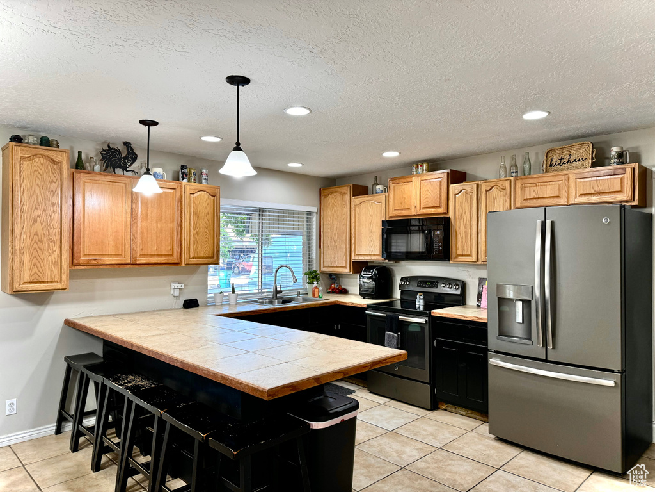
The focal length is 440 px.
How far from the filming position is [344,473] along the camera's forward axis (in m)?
2.33

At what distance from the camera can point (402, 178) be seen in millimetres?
4641

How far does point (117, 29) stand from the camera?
6.00 ft

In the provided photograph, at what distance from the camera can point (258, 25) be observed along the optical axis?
1803 mm

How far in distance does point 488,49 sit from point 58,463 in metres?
3.62

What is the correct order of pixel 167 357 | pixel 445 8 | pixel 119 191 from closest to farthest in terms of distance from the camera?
pixel 445 8, pixel 167 357, pixel 119 191

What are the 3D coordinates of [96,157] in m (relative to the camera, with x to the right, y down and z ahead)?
(-1.96, -0.75, 3.75)

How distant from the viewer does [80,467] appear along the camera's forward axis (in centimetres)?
294

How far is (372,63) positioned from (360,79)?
0.21 m

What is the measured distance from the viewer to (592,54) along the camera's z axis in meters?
2.04

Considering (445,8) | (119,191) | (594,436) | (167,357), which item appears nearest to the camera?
(445,8)

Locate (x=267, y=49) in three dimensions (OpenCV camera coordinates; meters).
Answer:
(-0.27, -0.90, 2.02)

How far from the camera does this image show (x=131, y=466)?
2.87 m

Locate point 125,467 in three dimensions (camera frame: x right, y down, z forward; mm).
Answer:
(-1169, 1280, 2547)

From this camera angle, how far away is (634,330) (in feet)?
9.83

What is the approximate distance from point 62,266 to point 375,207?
310 cm

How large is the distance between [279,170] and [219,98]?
8.20ft

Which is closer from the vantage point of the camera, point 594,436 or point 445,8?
point 445,8

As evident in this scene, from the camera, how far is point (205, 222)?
4.13 m

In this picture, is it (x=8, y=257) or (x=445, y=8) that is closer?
(x=445, y=8)

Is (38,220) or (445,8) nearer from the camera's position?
(445,8)

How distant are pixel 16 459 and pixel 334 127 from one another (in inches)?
128

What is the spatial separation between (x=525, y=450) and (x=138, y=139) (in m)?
3.89
